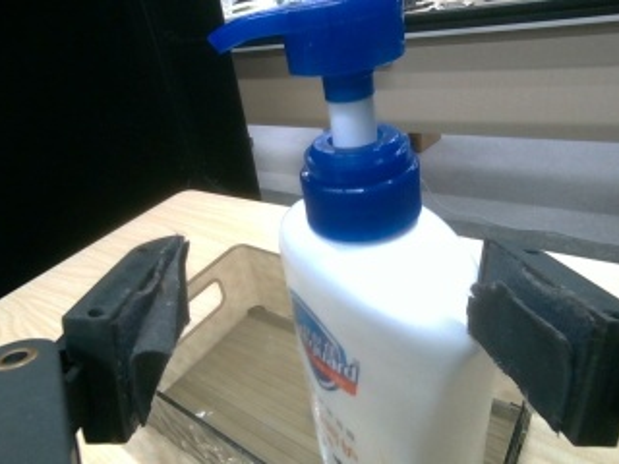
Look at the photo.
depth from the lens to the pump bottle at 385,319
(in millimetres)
116 millimetres
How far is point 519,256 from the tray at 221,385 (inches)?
12.3 inches
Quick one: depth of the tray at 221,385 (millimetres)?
350 millimetres
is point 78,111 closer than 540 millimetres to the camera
no
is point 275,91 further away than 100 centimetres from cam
yes
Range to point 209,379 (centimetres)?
35.7 centimetres
